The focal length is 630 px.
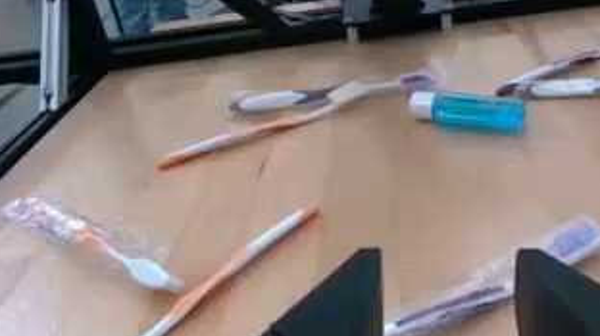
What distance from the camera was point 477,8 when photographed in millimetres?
689

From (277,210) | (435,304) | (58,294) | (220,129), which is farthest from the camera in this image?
(220,129)

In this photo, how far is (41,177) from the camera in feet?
1.79

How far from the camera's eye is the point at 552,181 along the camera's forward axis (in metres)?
0.38

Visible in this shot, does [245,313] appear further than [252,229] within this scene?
No

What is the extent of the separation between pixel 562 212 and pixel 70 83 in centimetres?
56.5

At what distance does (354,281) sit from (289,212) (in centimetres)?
33.1

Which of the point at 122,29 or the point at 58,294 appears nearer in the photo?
the point at 58,294

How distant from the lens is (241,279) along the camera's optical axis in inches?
14.44

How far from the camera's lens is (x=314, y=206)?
1.375ft

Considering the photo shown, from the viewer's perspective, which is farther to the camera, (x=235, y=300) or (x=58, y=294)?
(x=58, y=294)

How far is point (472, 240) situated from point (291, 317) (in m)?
0.29

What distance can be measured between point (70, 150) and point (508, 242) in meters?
0.40

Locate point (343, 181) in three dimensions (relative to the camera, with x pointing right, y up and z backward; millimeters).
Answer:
(32, -9, -439)

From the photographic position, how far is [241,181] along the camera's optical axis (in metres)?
0.47

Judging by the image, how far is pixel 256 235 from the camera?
0.40m

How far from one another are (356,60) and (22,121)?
341 millimetres

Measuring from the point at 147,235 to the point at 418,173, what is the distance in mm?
186

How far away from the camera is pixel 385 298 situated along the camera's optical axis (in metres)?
0.32

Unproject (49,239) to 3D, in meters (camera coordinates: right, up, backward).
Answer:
(-0.168, -0.049, -0.454)

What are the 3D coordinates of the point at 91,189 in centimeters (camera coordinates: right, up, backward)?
(-15.7, -1.6, -50.9)

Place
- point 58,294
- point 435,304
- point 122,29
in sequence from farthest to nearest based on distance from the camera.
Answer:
point 122,29 > point 58,294 > point 435,304

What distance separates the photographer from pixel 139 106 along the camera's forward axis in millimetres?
649
